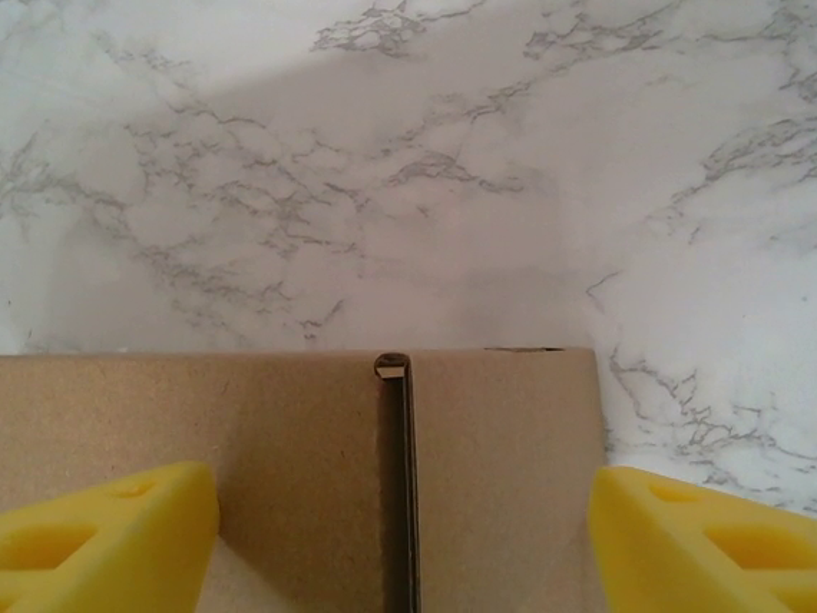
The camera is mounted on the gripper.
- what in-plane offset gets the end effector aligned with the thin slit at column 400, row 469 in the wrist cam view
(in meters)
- 0.000 m to the left / 0.008 m up
